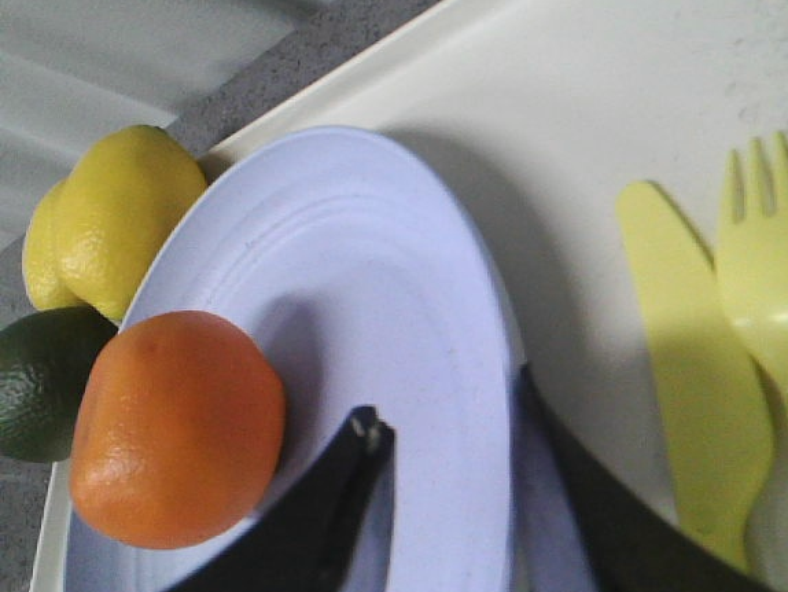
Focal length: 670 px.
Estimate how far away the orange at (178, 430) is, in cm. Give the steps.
True size ≈ 6.9 cm
Edge pixels: (153, 546), (205, 312)
Size in the image = √((205 − 153)² + (546 − 312)²) = 240 px
Depth = focal length × true size ÷ size in the image = 670 × 6.9 ÷ 240 = 19.3 cm
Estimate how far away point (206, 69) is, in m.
0.363
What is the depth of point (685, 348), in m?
0.147
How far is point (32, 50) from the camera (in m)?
0.355
